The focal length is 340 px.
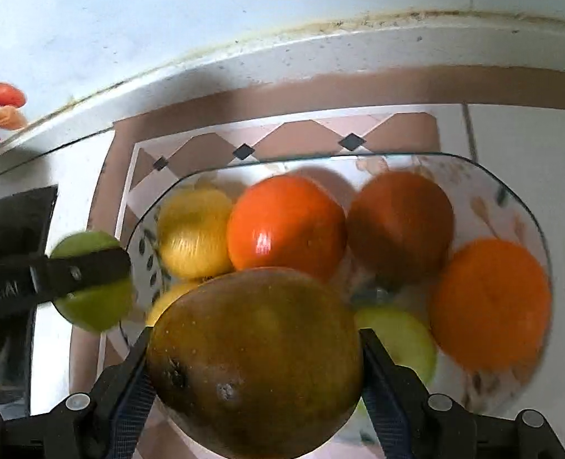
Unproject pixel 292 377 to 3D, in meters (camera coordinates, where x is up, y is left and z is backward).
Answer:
(-0.034, -0.003, -0.074)

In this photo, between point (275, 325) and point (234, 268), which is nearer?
point (275, 325)

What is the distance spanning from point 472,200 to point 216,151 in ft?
0.62

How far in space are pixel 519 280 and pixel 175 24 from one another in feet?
0.86

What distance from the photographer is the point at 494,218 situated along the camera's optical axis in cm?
16.3

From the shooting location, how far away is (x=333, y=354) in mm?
81

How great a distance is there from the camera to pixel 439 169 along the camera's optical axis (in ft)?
0.58

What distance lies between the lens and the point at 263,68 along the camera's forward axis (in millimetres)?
245

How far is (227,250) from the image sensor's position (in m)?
0.19

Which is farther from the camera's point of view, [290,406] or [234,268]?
[234,268]

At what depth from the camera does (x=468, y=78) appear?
20.5cm

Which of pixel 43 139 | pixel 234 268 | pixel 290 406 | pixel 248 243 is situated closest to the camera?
pixel 290 406

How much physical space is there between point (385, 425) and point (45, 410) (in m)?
0.37

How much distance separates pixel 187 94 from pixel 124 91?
6.2 cm

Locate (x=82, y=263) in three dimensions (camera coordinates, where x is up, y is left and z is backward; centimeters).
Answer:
(-1.5, 9.0, -13.6)

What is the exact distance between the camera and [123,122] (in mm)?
322

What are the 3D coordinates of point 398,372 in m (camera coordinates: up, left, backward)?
(-0.038, -0.032, -0.083)

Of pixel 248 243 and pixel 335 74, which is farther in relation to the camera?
pixel 335 74

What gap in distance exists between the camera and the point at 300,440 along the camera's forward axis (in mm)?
75

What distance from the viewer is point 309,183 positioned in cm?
16.6

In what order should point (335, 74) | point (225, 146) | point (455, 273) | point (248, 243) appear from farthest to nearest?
1. point (225, 146)
2. point (335, 74)
3. point (248, 243)
4. point (455, 273)

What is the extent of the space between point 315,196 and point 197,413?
0.374ft

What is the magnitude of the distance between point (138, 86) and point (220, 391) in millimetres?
280
